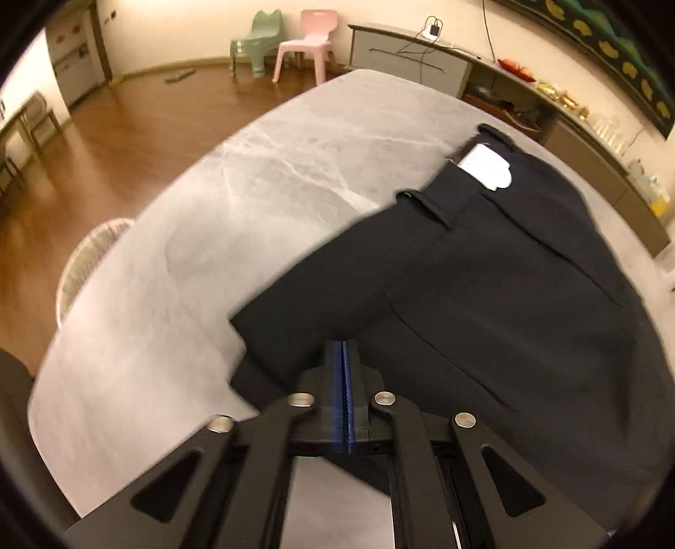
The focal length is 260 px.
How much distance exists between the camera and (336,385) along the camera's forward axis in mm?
84

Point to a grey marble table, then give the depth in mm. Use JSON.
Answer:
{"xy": [253, 178], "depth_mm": 210}

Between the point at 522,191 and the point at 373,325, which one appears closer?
the point at 373,325

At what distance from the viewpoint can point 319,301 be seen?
0.498 feet

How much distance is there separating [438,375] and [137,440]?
0.204 meters

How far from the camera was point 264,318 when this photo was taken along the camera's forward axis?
0.147 meters

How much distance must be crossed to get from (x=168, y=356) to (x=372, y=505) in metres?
0.158

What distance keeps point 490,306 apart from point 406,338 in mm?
70

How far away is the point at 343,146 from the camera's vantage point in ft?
0.770

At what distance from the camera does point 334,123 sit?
0.255 m

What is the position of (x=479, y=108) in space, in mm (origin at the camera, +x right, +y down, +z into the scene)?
(772, -917, 1007)

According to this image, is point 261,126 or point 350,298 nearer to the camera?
point 350,298

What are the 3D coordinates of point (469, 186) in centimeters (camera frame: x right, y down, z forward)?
(12.4, -8.7, 20.6)

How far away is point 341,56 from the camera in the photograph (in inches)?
51.98

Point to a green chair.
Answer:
[253, 47]

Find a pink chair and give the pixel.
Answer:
(308,42)

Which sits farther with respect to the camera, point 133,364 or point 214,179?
point 214,179

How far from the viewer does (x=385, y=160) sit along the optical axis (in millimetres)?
229

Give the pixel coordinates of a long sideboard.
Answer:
(405, 55)

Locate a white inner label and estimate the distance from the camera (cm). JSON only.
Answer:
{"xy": [485, 167], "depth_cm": 21.9}

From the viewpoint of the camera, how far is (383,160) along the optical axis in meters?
0.229

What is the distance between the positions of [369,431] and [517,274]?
0.182 metres
